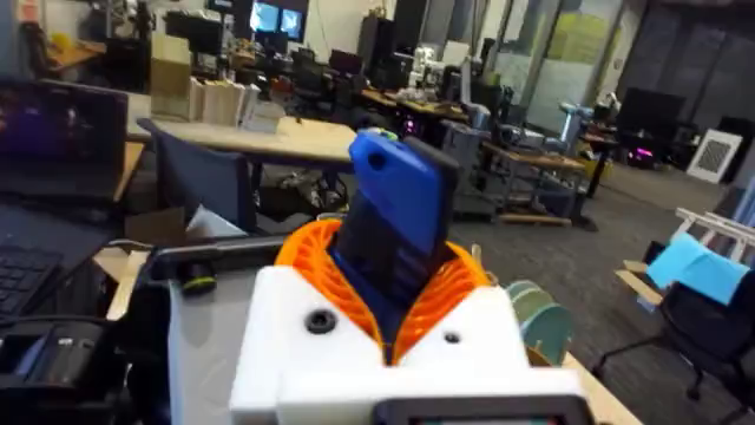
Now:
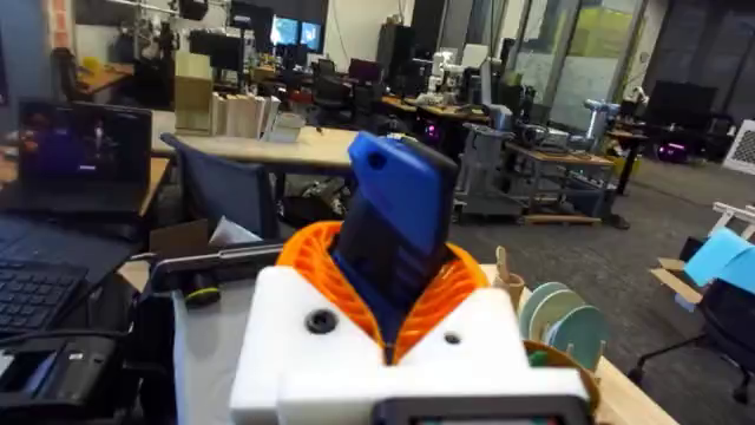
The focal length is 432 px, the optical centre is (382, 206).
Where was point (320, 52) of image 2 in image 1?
[300, 41]
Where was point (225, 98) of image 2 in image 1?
[204, 84]
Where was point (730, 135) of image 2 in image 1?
[695, 143]
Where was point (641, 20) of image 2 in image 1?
[616, 28]
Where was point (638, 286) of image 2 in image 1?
[603, 286]
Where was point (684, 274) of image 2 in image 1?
[647, 276]
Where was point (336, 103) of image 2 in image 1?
[316, 94]
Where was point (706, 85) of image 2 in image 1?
[675, 94]
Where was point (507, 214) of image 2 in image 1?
[482, 212]
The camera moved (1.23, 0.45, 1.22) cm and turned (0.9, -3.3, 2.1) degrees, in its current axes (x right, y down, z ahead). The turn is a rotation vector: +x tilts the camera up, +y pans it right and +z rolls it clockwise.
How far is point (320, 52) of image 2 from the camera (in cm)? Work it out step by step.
In image 1: (300, 41)
Lens distortion: small
With the camera's turn undone = (300, 41) rotated by (-0.9, 3.3, -2.1) degrees = (320, 53)
Parallax in y = 53 − 52 = 1 px, too small to triangulate
Depth by eye ≈ 535.7 cm
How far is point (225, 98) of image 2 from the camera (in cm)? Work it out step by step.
In image 1: (204, 84)
Lens distortion: small
With the camera's turn undone = (204, 84) rotated by (-0.9, 3.3, -2.1) degrees = (229, 100)
Parallax in x = 229 − 225 = 4 px, too small to triangulate
Depth by eye ≈ 191.2 cm
